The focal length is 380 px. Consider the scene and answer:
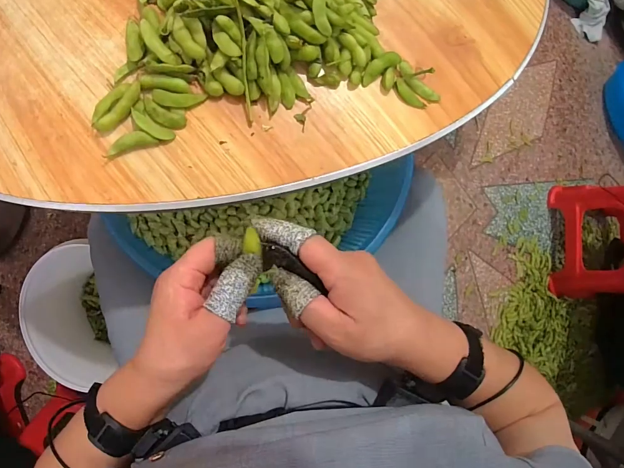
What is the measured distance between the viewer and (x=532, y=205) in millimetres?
1220

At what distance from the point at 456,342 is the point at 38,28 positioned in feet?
1.542

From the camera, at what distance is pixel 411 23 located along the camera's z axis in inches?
13.12

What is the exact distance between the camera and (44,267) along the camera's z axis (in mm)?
622

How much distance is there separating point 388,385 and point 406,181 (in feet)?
0.846

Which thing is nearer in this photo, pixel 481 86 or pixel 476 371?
pixel 476 371

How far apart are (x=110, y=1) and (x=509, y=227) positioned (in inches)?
50.40

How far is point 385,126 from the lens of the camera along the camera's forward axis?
321 mm

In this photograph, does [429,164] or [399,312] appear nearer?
[399,312]

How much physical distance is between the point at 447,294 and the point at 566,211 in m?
0.554

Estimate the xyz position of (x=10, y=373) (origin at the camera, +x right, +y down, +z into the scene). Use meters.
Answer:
(-0.889, 0.437, 0.833)

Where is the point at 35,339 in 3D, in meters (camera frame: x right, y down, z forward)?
(-0.557, 0.223, 0.614)

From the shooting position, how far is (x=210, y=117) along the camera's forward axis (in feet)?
0.963

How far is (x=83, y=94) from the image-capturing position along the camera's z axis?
27.5 centimetres

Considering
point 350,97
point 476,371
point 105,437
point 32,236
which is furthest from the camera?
point 32,236

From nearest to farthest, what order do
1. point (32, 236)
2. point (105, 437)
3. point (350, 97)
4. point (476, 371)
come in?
point (105, 437) < point (476, 371) < point (350, 97) < point (32, 236)

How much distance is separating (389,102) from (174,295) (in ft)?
0.786

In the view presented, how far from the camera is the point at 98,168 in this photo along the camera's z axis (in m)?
0.275

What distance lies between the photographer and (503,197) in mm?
1187

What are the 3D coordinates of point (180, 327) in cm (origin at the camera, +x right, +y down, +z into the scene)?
(-8.3, 6.1, 23.2)

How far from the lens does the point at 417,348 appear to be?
255 millimetres

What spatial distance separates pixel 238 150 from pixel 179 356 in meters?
0.164
